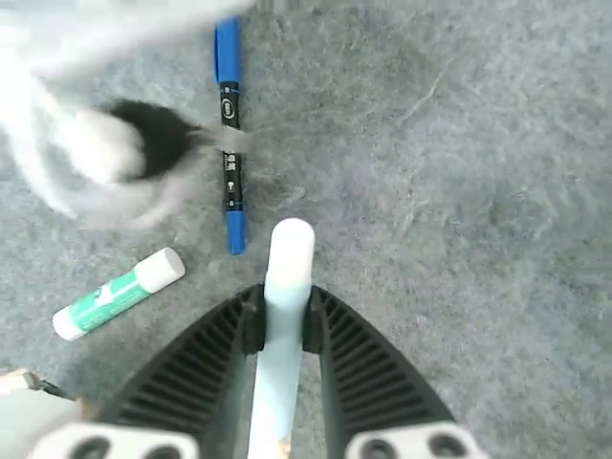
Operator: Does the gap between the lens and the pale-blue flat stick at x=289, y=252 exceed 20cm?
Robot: no
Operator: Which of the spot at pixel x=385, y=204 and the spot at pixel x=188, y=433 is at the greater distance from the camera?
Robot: the spot at pixel x=385, y=204
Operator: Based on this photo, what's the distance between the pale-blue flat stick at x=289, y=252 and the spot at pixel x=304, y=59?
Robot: 17.4cm
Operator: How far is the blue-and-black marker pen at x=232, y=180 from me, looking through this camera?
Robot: 26.0cm
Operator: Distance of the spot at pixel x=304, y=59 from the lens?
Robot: 26.0cm
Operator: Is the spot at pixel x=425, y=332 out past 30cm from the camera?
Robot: no
